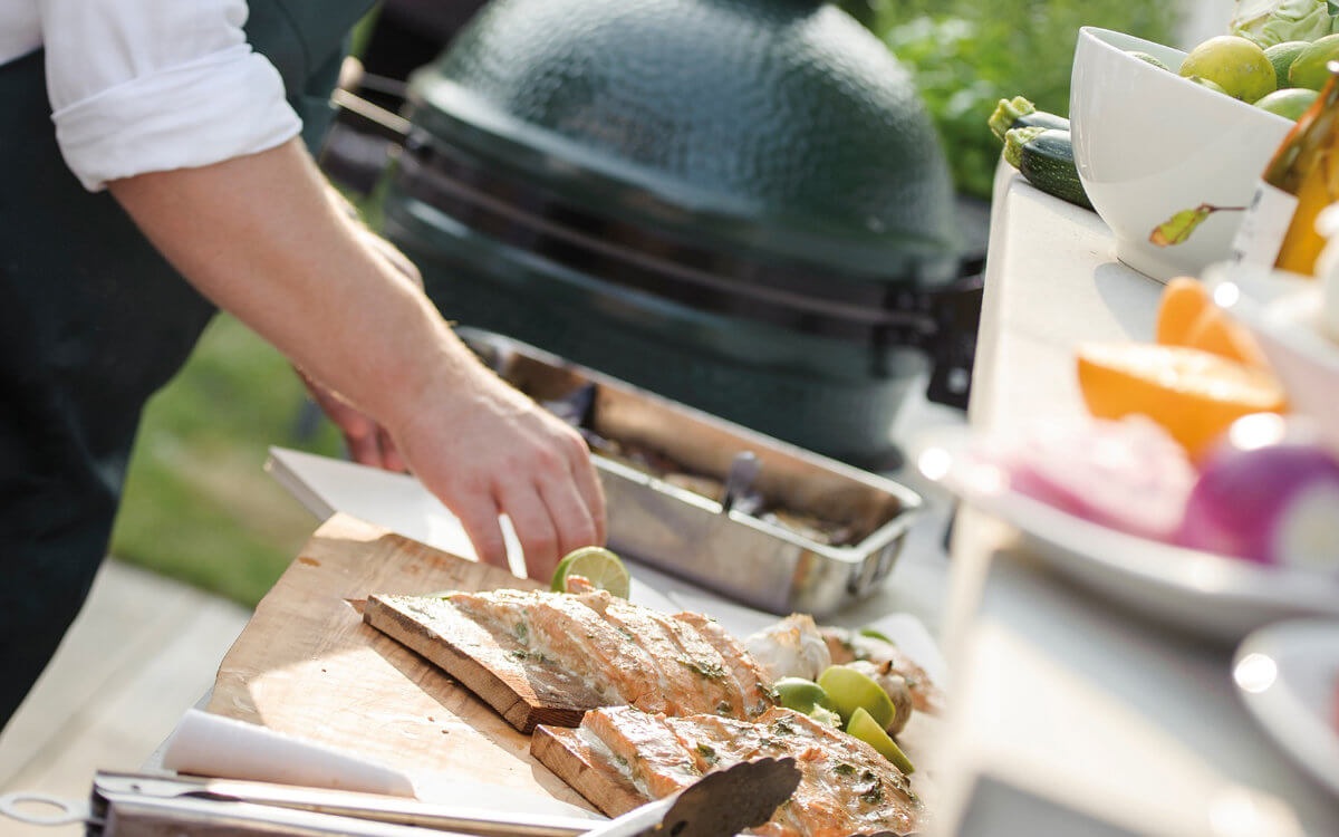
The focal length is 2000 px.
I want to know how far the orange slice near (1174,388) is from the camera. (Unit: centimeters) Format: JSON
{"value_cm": 74.8}
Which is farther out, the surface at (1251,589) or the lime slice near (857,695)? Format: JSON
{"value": "lime slice near (857,695)"}
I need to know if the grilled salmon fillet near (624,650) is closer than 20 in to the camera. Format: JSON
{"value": false}
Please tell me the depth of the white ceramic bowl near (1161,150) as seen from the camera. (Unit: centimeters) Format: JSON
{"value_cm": 96.4}
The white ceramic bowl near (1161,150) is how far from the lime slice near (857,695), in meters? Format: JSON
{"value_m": 0.459}
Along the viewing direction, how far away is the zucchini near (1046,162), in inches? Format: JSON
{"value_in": 45.1}
